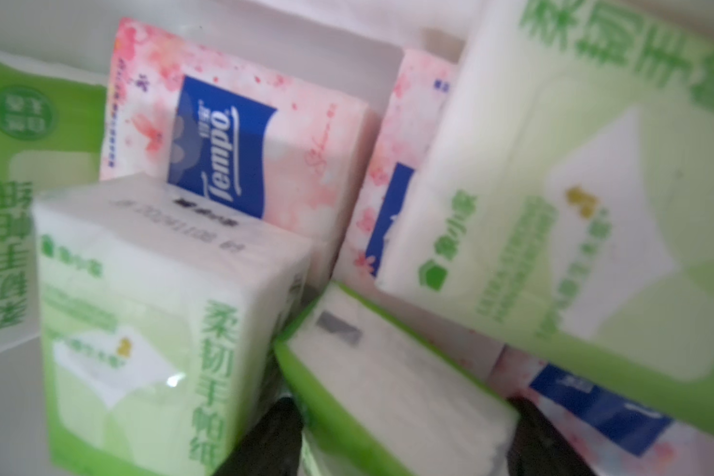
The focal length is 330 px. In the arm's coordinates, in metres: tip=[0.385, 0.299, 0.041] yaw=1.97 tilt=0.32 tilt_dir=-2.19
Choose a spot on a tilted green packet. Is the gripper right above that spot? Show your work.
Tilted green packet: at (389, 380)
Spot straight below the gripper: (402, 409)
Offset right in the image ≈ 0.000 m
Offset up in the image ≈ 0.021 m
Image right, in the arm's axes = (cos(yaw), sin(yaw)) = (cos(1.97), sin(1.97)) = (-0.389, 0.921)
Image up, in the arm's axes = (-sin(yaw), cos(yaw)) = (-0.921, -0.389)
Move = offset right * image right + offset up * image up = 0.000 * (-0.389, 0.921) + 0.021 * (-0.921, -0.389) = (-0.019, -0.008) m
Target = tip + move = (0.385, 0.299) + (-0.019, -0.008) = (0.366, 0.291) m
Distance to move = sqrt((-0.019)^2 + (-0.008)^2) = 0.021 m
Lined up (within 0.02 m)? 0.021 >= 0.02, so no
